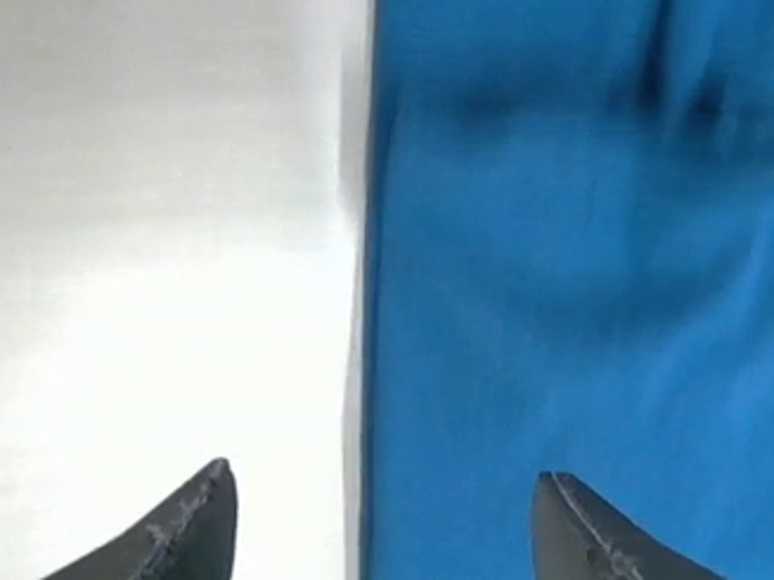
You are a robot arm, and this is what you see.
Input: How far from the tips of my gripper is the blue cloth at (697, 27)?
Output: 19.1 centimetres.
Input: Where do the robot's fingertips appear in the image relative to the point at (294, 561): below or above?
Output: Above.
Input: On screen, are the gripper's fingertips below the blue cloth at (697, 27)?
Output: Yes.
